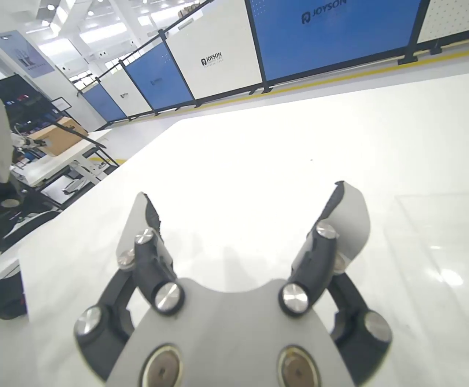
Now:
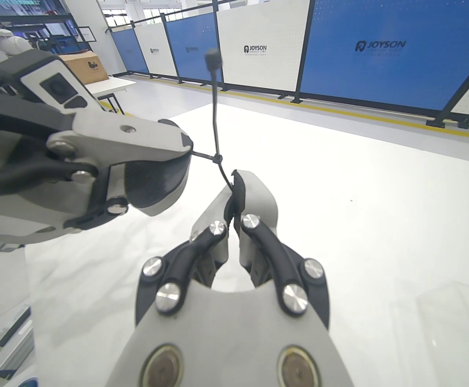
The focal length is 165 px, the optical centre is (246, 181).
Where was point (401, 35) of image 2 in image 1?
out of view
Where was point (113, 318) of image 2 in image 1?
hidden
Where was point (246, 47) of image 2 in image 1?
[203, 60]
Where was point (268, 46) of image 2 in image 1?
[222, 51]
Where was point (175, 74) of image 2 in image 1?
[149, 108]
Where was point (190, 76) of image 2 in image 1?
[163, 105]
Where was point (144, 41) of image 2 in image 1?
[112, 90]
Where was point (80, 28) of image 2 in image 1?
[54, 101]
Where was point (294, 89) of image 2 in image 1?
[260, 80]
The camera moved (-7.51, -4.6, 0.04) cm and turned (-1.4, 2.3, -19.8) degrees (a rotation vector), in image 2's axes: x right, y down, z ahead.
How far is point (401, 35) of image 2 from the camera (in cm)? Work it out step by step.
In image 1: out of view, so can't triangulate
Depth by eye ≈ 139.6 cm
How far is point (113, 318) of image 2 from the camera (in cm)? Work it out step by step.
In image 1: hidden, so can't triangulate
Depth by eye ≈ 16.9 cm
